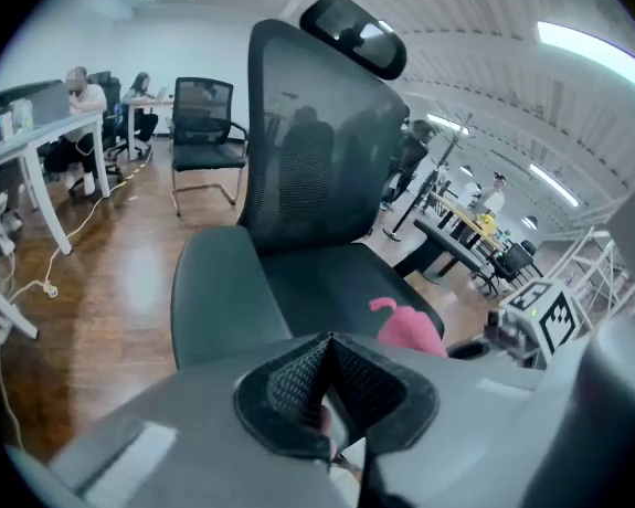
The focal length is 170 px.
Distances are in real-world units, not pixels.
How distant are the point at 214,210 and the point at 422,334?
1378 millimetres

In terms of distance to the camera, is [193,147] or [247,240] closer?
[247,240]

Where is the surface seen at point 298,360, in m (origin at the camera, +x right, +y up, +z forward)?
(-0.010, -0.052, 0.072)

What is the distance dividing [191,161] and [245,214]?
0.873m

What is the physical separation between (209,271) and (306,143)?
0.283 m

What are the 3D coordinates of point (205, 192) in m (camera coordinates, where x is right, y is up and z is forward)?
(-0.952, 0.522, 1.243)

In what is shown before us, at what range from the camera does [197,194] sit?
3.899ft

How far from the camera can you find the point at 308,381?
0.259 ft

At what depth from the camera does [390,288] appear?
45.2 cm

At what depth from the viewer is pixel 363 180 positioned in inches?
15.84

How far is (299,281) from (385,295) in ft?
0.782

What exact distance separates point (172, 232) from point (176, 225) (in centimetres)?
6.8

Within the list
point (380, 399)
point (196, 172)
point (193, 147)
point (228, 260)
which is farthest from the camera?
point (196, 172)

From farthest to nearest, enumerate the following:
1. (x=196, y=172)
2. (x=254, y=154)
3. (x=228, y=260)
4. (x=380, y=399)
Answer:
(x=196, y=172) → (x=254, y=154) → (x=228, y=260) → (x=380, y=399)

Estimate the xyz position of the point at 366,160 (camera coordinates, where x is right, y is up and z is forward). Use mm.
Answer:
(119, 233, 374)

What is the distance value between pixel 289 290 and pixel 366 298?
0.192 metres

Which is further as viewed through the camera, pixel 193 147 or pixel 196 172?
pixel 196 172

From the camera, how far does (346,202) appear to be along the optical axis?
41.1 centimetres

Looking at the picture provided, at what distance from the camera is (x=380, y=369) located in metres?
0.061

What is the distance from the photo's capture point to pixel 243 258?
0.427 ft

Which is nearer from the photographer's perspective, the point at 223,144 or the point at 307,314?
the point at 307,314

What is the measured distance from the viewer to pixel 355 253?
515 mm

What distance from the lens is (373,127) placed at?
1.094 ft
